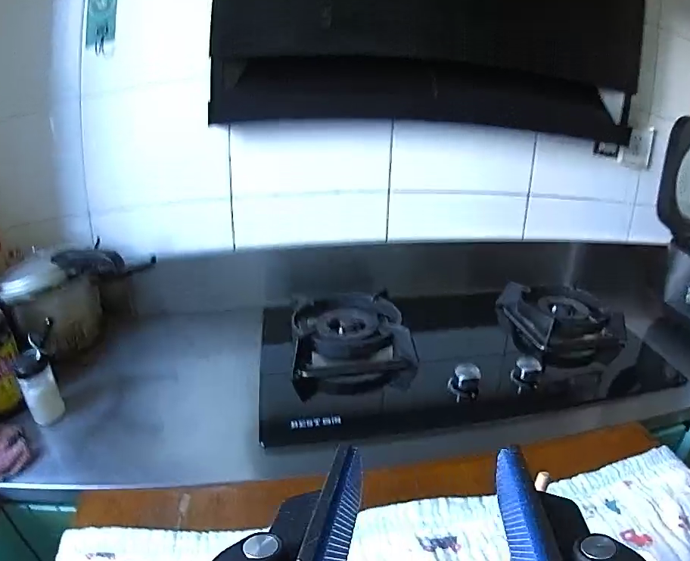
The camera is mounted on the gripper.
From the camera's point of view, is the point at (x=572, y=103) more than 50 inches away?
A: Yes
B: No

B

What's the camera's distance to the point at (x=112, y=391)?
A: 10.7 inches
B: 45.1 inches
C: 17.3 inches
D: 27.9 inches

D

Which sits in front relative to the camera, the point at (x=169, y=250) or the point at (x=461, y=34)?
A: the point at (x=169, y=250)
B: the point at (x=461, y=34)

B

